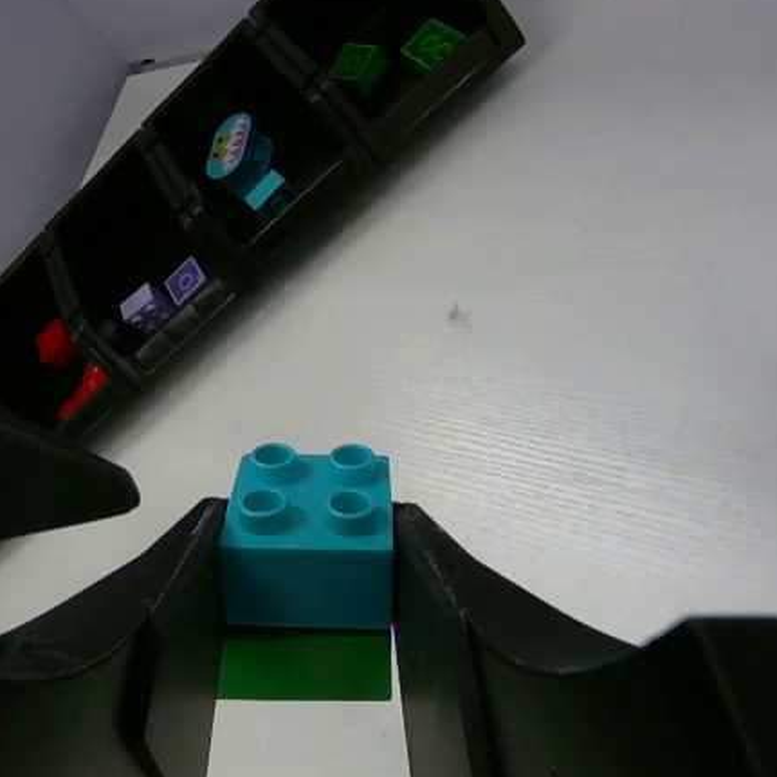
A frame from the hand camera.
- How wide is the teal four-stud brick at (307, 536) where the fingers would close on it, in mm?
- 31 mm
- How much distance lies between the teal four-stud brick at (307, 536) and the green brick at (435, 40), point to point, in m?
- 0.481 m
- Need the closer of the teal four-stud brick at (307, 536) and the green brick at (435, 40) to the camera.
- The teal four-stud brick
